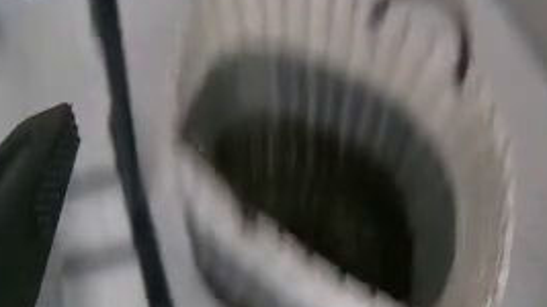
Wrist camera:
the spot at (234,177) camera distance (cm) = 111.8
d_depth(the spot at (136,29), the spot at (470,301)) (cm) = 59.4
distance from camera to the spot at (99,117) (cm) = 120.3
